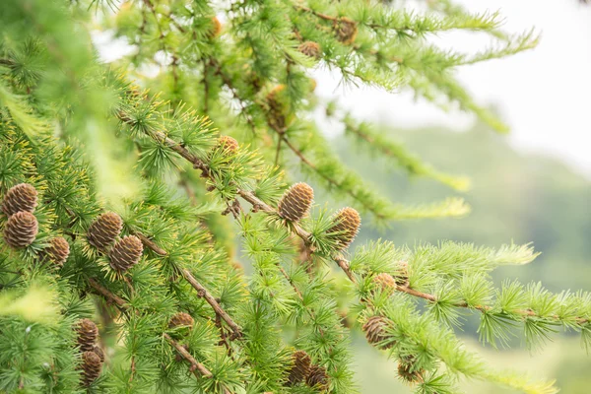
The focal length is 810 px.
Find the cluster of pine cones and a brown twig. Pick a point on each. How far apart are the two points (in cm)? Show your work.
Cluster of pine cones: pixel (302, 206), depth ≈ 47.6 cm
Brown twig: pixel (197, 288), depth ≈ 47.9 cm
Difference across the image ≈ 7.9 cm
Depth difference = 47.9 - 47.6 = 0.3 cm
Straight-line distance = √(difference across the image² + depth difference²) = √(7.9² + 0.3²) = 7.9 cm
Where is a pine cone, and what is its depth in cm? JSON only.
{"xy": [277, 108], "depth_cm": 67.5}
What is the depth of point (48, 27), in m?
0.353
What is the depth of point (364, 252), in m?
0.478
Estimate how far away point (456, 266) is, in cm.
49.9
